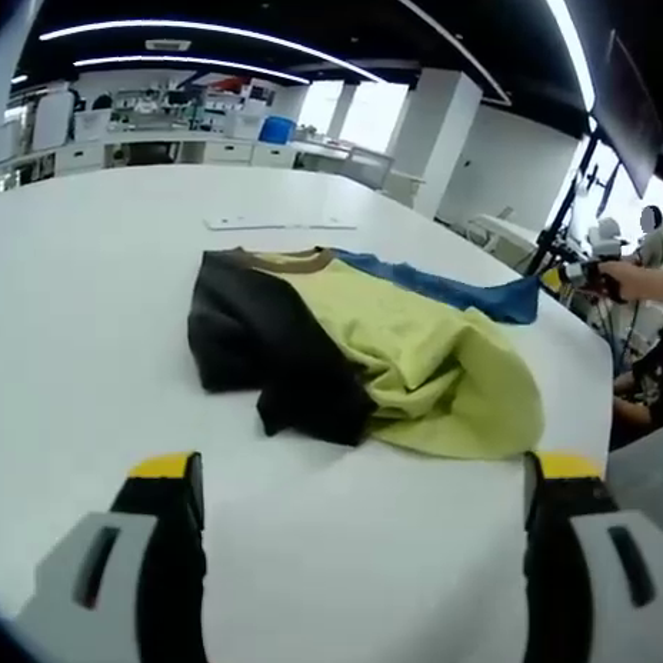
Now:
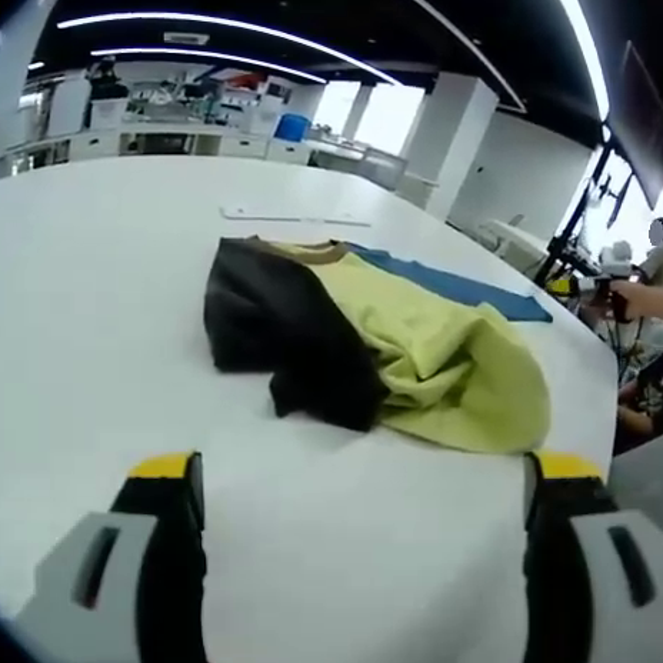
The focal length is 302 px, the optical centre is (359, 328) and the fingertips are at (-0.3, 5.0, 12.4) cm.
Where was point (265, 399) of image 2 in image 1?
[254, 419]
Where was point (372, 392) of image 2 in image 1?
[359, 406]
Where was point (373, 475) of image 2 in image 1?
[366, 488]
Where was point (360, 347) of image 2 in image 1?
[345, 364]
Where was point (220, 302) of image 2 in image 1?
[204, 321]
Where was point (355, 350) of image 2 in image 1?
[339, 368]
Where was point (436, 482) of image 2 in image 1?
[430, 492]
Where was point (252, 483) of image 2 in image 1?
[245, 501]
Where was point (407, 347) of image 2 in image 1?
[394, 359]
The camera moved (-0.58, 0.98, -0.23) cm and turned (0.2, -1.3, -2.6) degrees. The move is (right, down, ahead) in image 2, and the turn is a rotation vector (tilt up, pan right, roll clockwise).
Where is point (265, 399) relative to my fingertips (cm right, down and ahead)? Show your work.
Same point in image 1: (254, 419)
Lens distortion: too large to triangulate
Depth by eye ~ 18.7 cm
Right of the camera ~ -6.2 cm
Down from the camera ~ 4.7 cm
Offset = (right, down, depth) - fingertips = (-6.2, 4.7, 18.7) - (-0.3, 5.0, 12.4) = (-5.9, -0.3, 6.3) cm
Between the fingers? no
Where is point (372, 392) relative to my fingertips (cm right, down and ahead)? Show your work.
Same point in image 1: (359, 406)
Lens distortion: too large to triangulate
Depth by eye ~ 18.7 cm
Right of the camera = (x - centre x) * depth / focal length = (372 - 359) * 18.7 / 302 = 0.8 cm
Down from the camera = (y - centre y) * depth / focal length = (392 - 328) * 18.7 / 302 = 4.0 cm
Offset = (right, down, depth) - fingertips = (0.8, 4.0, 18.7) - (-0.3, 5.0, 12.4) = (1.1, -1.0, 6.3) cm
Between the fingers? no
